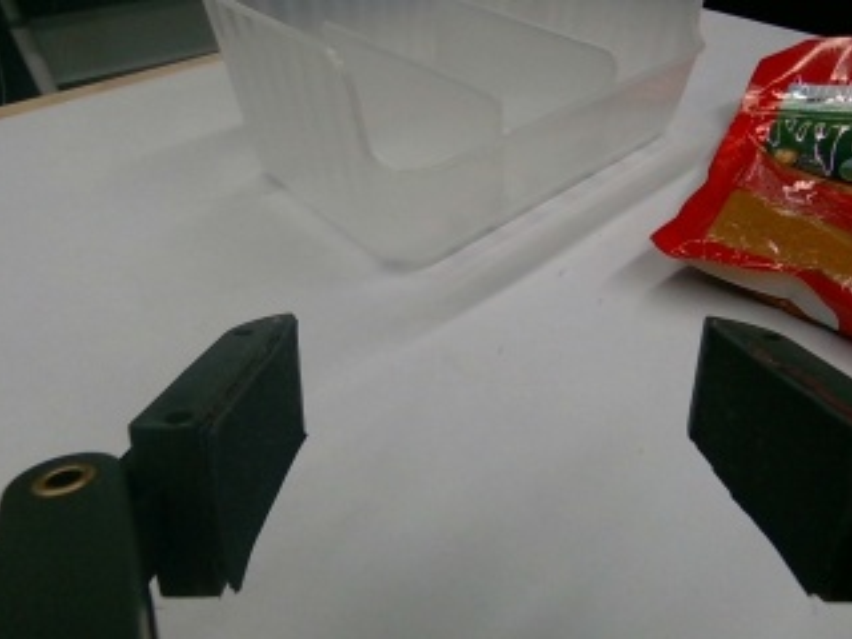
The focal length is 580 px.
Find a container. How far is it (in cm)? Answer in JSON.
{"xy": [435, 110], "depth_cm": 26.1}
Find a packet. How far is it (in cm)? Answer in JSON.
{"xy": [842, 214], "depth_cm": 26.1}
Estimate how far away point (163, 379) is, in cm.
21.0
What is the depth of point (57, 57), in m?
1.386
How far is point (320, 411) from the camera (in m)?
0.200
